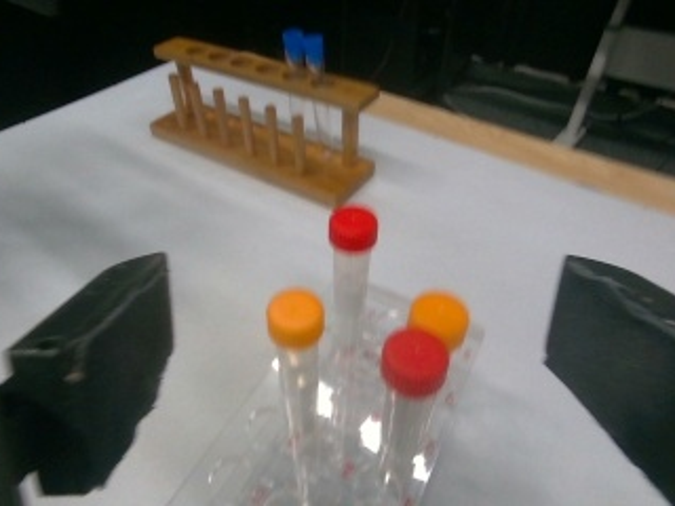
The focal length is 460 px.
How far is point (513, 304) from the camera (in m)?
0.319
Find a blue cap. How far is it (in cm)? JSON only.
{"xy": [294, 36], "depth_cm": 36.8}
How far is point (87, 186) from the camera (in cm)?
43.2
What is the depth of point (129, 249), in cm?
36.7
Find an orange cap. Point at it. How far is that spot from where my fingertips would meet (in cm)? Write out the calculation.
Where the fingertips would meet: at (349, 279), depth ≈ 11.2 cm
Orange cap: at (294, 308), depth ≈ 16.4 cm
Ahead = object depth - fingertip depth = 16.4 - 11.2 = 5.2 cm
Right of the fingertips ≈ -1.6 cm
Down from the fingertips ≈ 1.4 cm
Straight-line distance = √(ahead² + right² + down²) = √(5.2² + (-1.6)² + 1.4²) = 5.6 cm
